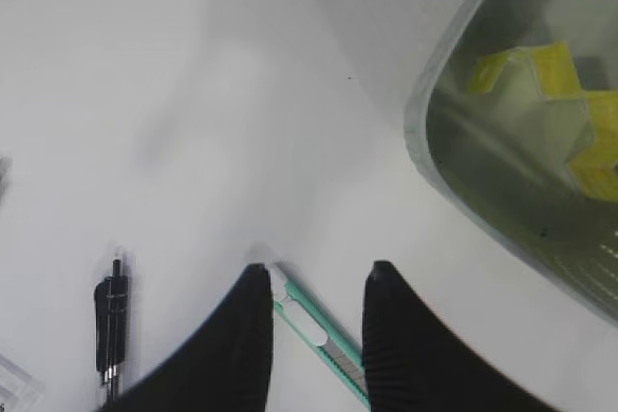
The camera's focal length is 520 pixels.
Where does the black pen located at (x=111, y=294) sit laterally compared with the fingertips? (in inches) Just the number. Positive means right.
-3.9
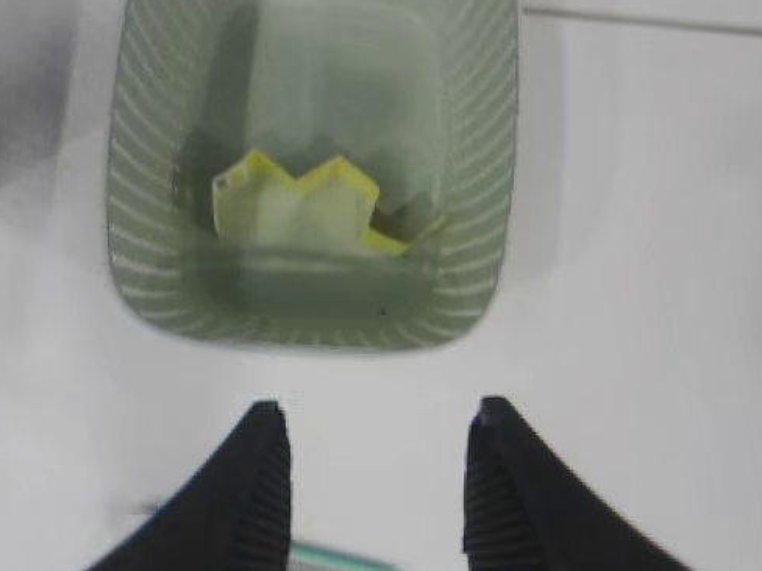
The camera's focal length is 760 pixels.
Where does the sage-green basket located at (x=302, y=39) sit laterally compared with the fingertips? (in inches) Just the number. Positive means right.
-1.2
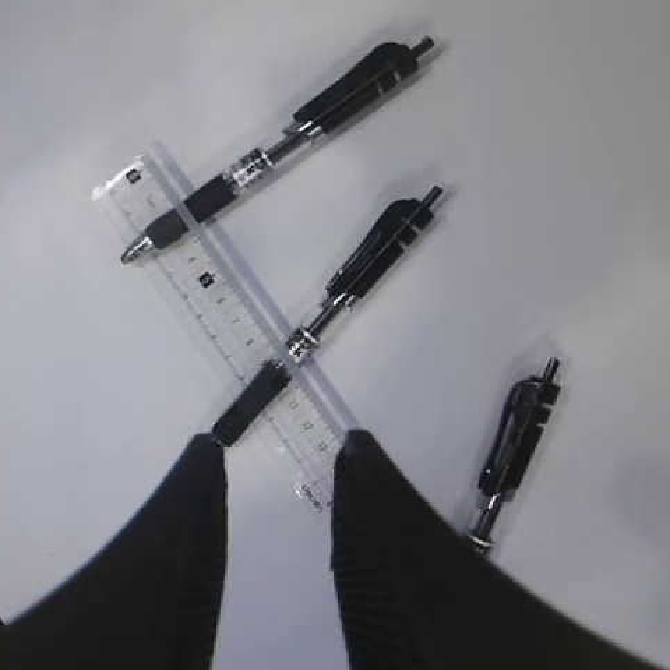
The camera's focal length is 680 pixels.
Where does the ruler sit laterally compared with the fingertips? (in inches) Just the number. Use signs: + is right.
-0.5
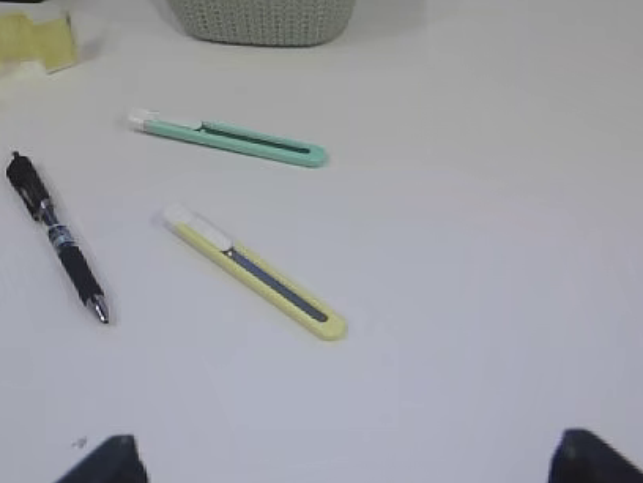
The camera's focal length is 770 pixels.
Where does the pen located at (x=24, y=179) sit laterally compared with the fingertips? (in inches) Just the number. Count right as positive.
-7.1
